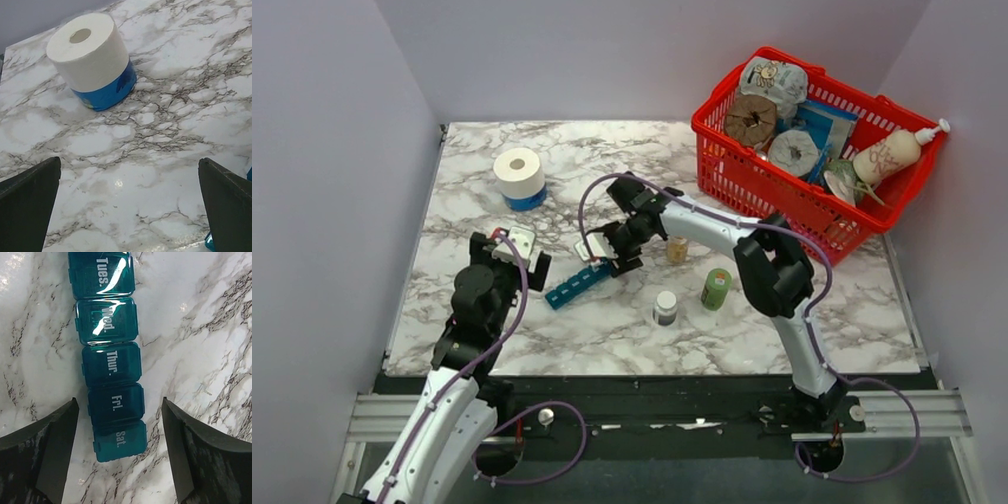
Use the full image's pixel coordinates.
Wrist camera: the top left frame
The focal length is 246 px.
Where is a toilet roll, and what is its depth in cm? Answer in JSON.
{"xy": [90, 58], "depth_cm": 32.9}
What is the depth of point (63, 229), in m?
0.33
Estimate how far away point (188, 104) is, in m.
0.37
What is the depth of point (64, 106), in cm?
44.5
